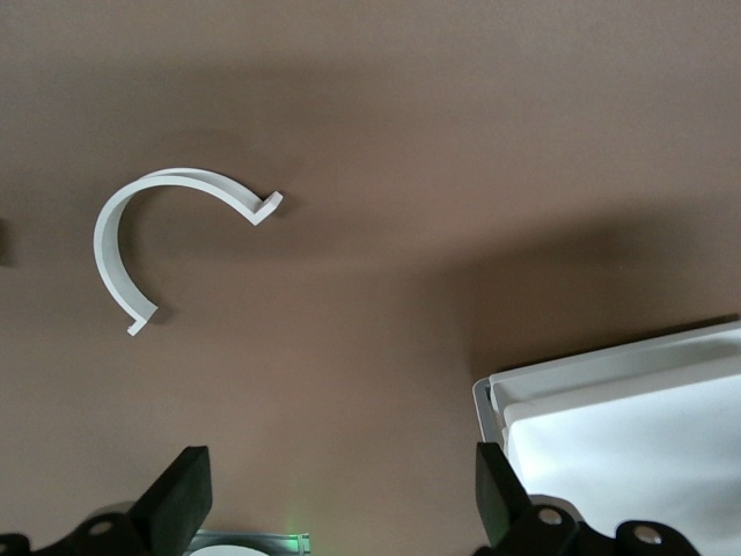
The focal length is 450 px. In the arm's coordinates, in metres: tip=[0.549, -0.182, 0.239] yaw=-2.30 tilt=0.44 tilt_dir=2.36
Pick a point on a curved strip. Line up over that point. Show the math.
Curved strip: at (214, 184)
Where the gripper would land: (367, 208)
Gap right in the picture: about -0.118 m
Gap up in the picture: about 0.027 m
Picture right, in the arm's axes = (cos(yaw), sin(yaw)) = (cos(-2.30), sin(-2.30)) = (-0.666, -0.746)
Picture up, in the arm's axes = (-sin(yaw), cos(yaw)) = (0.746, -0.666)
Move = gap right * picture right + gap up * picture up = -0.118 * (-0.666, -0.746) + 0.027 * (0.746, -0.666) = (0.099, 0.070) m
Target = tip + move = (0.549, -0.182) + (0.099, 0.070) = (0.648, -0.112) m
Distance to move = sqrt(0.099^2 + 0.070^2) = 0.121 m
Already lined up (within 0.02 m)? 0.121 >= 0.02, so no
